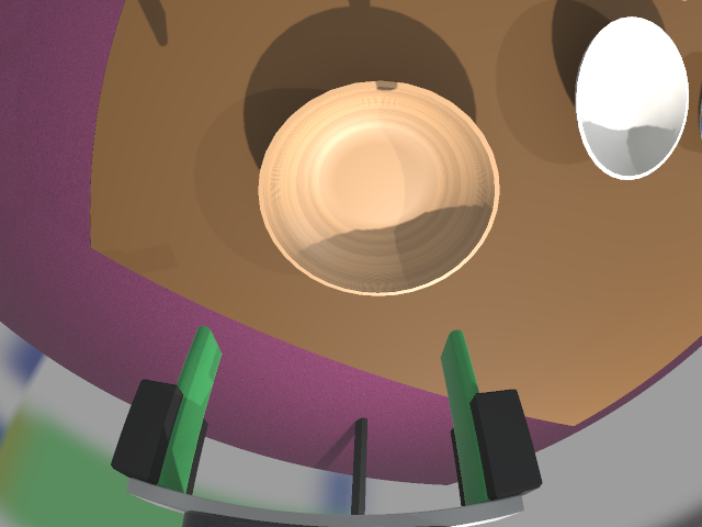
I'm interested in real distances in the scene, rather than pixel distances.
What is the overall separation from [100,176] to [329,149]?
19.4cm

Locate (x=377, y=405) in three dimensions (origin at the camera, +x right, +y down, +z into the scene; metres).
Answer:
(0.215, 1.136, 2.383)

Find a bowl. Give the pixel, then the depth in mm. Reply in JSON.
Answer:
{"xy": [378, 188], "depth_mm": 201}

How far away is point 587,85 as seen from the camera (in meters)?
0.140

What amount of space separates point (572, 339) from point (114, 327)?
272.6 cm

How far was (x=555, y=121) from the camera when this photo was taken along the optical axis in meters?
0.163

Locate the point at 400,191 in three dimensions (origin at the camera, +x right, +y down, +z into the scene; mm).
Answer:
(32, -46, 201)

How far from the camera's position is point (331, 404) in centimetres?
240.5

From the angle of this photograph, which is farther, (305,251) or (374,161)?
(305,251)

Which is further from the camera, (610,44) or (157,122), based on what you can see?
(157,122)

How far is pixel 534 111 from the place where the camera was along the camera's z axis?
162 mm

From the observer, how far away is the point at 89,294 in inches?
69.67

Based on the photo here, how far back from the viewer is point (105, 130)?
0.577 ft

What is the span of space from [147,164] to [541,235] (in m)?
0.304

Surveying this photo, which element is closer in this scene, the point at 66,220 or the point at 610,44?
the point at 610,44

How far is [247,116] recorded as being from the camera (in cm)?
17.6

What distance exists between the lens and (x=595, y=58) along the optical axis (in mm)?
127

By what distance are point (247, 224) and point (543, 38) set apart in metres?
0.237
